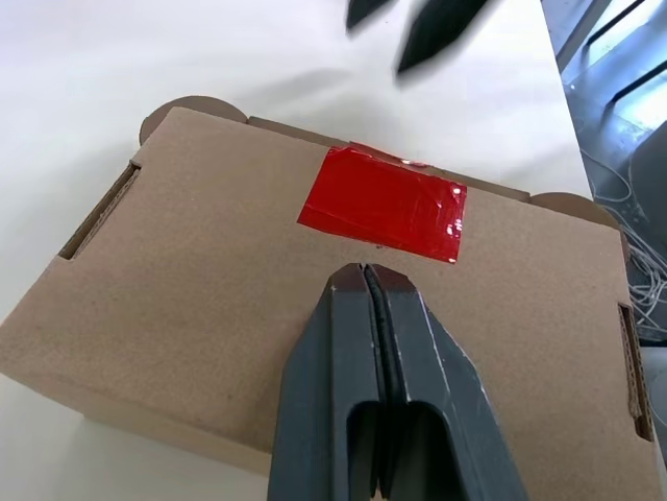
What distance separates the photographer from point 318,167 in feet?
0.412

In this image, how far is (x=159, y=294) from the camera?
0.097 metres

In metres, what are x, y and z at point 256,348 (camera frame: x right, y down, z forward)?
(-0.017, 0.021, 0.092)

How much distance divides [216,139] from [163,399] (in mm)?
80

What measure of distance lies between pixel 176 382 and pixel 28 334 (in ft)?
0.114

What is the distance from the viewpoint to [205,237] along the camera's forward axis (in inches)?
4.24

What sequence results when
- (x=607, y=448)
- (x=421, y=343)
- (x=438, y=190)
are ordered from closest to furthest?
(x=421, y=343) < (x=607, y=448) < (x=438, y=190)

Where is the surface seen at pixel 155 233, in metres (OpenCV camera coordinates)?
(-0.046, -0.005, 0.107)

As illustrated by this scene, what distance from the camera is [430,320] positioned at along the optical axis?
7.0cm

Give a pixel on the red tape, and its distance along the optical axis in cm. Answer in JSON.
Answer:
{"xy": [383, 201], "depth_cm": 12.1}

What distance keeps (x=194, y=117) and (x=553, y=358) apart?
0.417ft

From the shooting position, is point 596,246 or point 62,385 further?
point 596,246

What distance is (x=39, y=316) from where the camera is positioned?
0.090m

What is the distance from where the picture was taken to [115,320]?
0.301ft

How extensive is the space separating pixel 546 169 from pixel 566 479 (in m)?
0.194

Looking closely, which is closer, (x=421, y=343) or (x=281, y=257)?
(x=421, y=343)

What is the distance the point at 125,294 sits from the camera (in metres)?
0.096

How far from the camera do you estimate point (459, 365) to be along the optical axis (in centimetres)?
6.3
